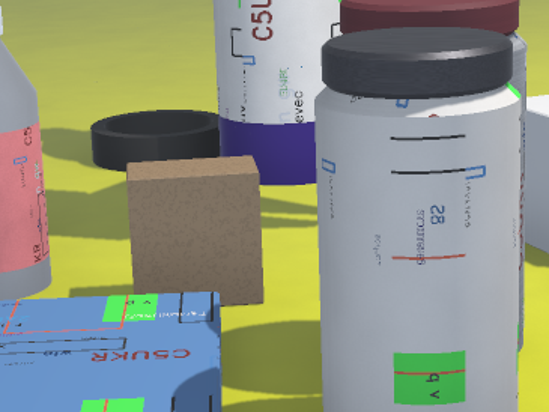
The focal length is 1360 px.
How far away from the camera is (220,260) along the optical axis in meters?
0.64

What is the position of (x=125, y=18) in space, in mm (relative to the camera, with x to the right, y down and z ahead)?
(-186, -235, 1700)

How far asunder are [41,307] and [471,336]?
0.21 m

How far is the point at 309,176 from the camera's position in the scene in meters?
0.86

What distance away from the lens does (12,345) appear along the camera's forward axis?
0.55 meters

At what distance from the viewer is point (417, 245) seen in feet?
1.49

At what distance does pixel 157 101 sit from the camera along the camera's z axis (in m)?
1.15

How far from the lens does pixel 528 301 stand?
25.16 inches

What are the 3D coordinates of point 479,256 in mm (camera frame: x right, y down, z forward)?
(68, 17, 459)

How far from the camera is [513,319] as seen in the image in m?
0.48

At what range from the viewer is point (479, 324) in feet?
1.53

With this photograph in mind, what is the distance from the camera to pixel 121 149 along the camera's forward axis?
0.91 meters

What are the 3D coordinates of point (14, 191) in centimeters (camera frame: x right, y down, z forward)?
(-12.5, -0.7, 65.2)
